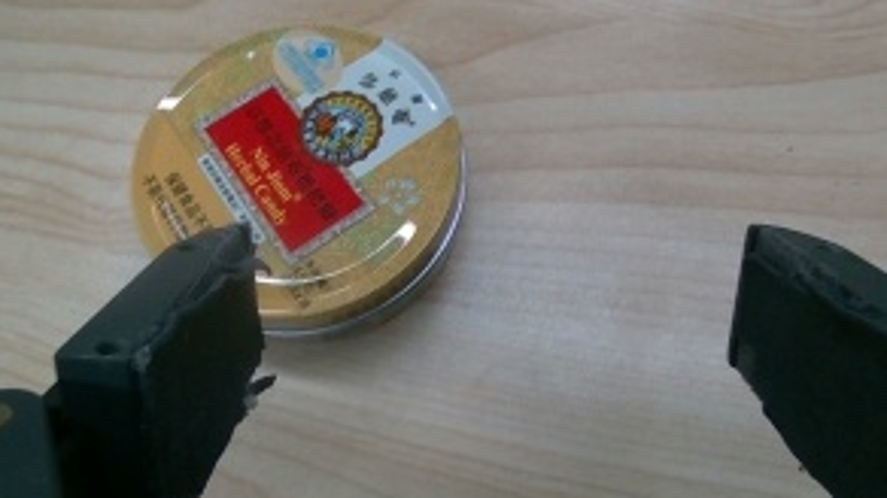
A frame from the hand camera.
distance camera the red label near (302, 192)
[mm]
134 mm.
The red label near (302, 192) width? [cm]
1.4 cm.
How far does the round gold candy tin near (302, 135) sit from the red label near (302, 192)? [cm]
1.4 cm.
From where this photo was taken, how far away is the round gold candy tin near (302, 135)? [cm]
14.0 cm.
